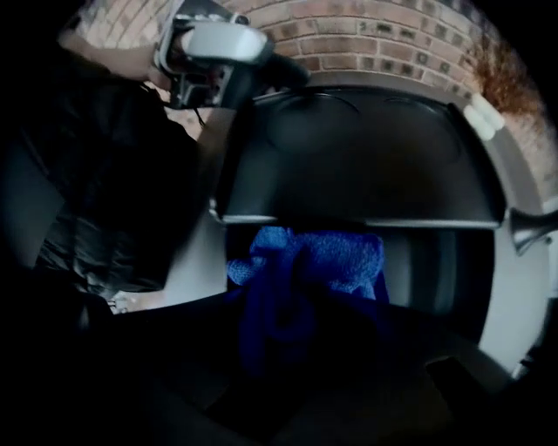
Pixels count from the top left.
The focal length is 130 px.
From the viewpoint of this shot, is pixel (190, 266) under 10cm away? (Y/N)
N.

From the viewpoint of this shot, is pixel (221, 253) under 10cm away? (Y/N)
N.

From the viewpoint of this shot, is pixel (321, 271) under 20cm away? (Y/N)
Y.

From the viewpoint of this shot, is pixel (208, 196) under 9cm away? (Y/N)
N.

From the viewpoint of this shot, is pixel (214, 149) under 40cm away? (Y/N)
Y.

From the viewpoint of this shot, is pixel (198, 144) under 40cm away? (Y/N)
Y.

